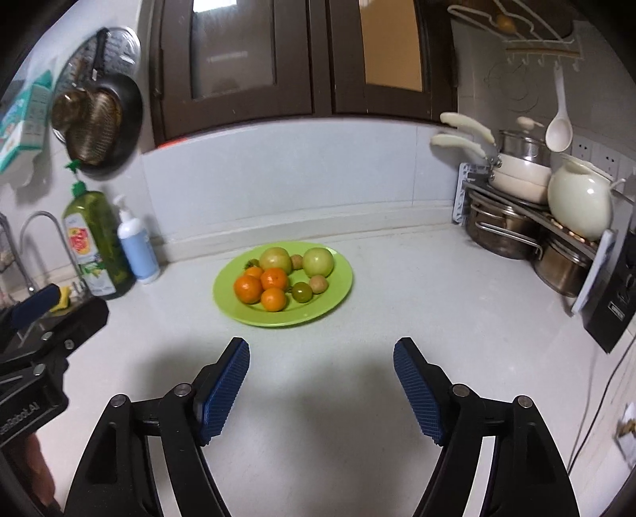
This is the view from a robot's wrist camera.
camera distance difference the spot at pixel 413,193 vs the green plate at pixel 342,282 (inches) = 6.9
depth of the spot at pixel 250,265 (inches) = 15.5
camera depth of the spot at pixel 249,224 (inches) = 19.5
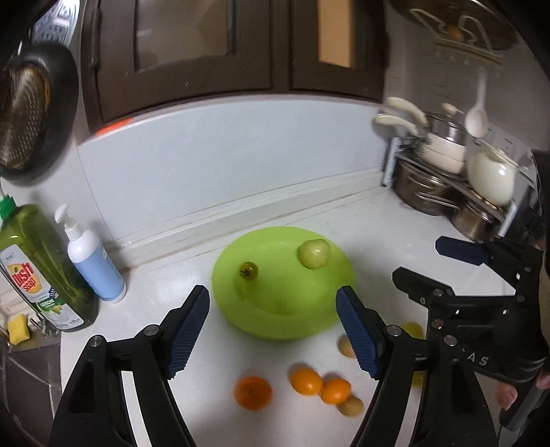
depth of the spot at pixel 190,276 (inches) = 13.3
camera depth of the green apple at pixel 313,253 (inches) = 12.7
